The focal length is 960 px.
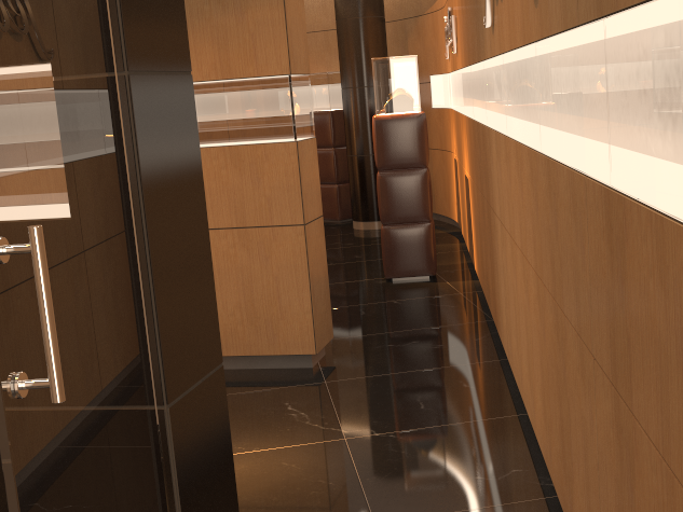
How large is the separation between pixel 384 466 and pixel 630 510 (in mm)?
2240

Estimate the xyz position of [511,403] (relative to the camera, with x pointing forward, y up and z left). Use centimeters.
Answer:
(513, -80, -92)

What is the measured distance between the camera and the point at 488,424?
486 centimetres

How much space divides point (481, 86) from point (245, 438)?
8.90ft

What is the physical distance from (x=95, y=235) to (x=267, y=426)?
3105mm

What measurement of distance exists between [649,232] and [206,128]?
4.41 metres

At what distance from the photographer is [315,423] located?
5125 mm

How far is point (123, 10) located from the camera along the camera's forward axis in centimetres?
243

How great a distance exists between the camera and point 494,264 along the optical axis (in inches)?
239

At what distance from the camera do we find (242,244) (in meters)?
6.07

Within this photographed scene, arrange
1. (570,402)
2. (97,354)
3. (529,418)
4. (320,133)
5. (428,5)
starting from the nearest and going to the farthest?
(97,354), (570,402), (529,418), (428,5), (320,133)

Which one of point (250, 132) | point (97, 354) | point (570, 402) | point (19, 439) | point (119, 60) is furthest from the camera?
point (250, 132)

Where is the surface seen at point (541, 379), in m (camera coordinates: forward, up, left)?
(3.98, -0.52, -0.84)

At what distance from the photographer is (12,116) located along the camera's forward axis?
5.90 ft

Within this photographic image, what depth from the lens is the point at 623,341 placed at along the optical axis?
88.1 inches

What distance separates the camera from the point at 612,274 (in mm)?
2306

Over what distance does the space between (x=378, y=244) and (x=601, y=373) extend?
8.30m

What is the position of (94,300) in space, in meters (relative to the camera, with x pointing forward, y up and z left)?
(2.17, -0.10, 0.54)

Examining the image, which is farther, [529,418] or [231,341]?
[231,341]

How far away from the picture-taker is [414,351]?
6.30m

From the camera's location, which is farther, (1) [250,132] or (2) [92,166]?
(1) [250,132]

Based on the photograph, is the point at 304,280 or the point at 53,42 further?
the point at 304,280

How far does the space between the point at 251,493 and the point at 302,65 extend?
2.83m
